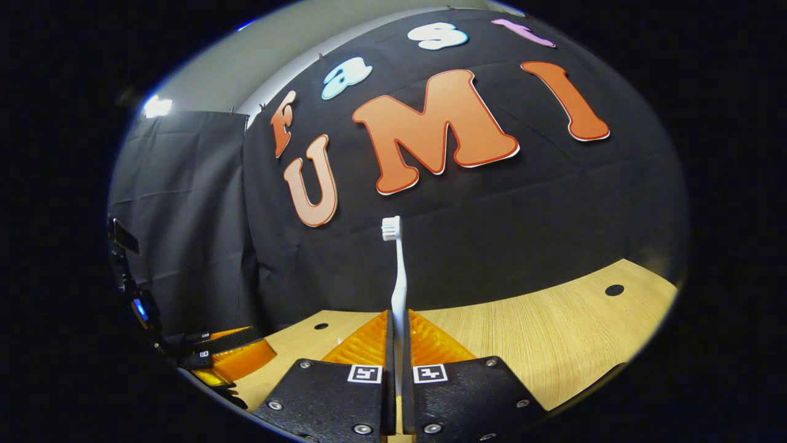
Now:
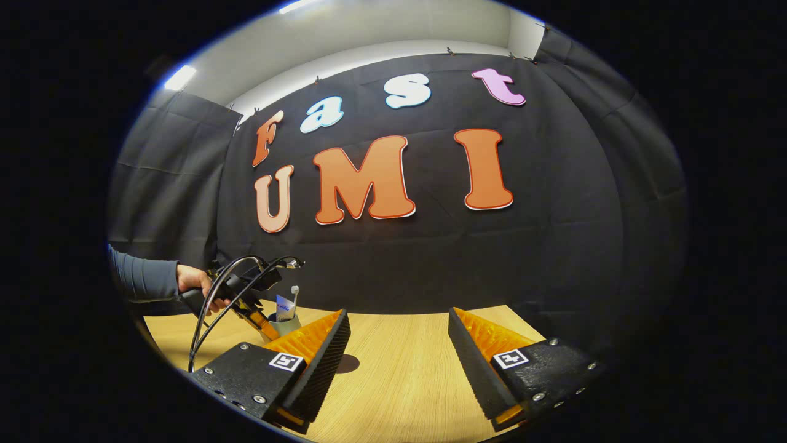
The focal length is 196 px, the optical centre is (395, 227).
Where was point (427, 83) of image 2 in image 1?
[455, 28]
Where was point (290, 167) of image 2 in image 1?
[323, 138]
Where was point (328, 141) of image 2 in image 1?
[364, 95]
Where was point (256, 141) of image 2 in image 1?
[273, 131]
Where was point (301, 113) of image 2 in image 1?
[317, 84]
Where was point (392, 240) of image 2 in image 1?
[501, 196]
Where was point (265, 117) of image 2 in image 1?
[275, 106]
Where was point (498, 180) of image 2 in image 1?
[588, 109]
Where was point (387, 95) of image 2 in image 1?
[417, 41]
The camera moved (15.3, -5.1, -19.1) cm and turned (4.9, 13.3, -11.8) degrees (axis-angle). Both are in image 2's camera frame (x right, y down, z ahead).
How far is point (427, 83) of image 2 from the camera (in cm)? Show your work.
Same point in image 1: (455, 28)
Lens distortion: too large to triangulate
Depth by eye ≈ 57.5 cm
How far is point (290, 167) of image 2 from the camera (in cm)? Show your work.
Same point in image 1: (323, 138)
Lens distortion: too large to triangulate
Depth by eye ≈ 72.4 cm
